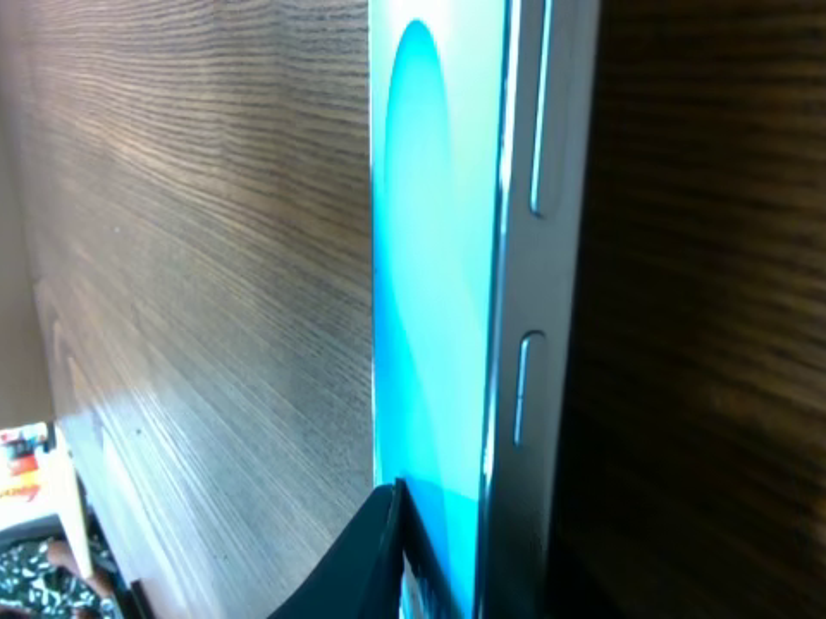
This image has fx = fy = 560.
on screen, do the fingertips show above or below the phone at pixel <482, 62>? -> below
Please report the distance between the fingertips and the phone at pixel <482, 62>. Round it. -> 3 in
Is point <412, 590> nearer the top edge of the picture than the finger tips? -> no
